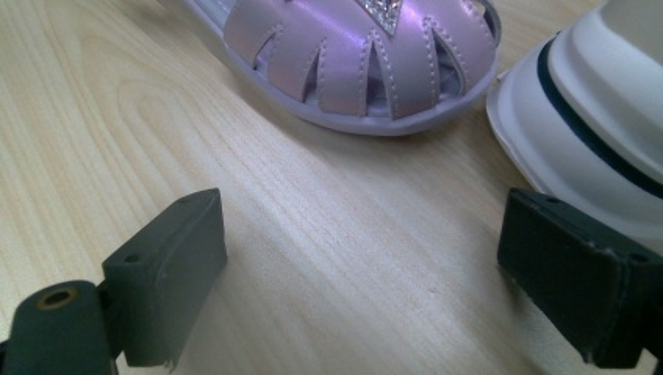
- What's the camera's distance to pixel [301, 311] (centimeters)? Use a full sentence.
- From where the picture was taken, pixel [301, 311] is about 9.4 cm away.
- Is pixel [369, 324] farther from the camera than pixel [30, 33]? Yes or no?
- no
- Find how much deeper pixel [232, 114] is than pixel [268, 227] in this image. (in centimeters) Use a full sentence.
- In this image, pixel [232, 114] is behind pixel [268, 227] by roughly 2.2 cm.
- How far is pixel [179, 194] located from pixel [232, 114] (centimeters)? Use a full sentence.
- As the crow flies, pixel [179, 194] to pixel [232, 114] is 3.6 cm.
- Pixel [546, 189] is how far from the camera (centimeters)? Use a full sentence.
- From the viewpoint of this photo, pixel [546, 189] is 9.2 cm away.
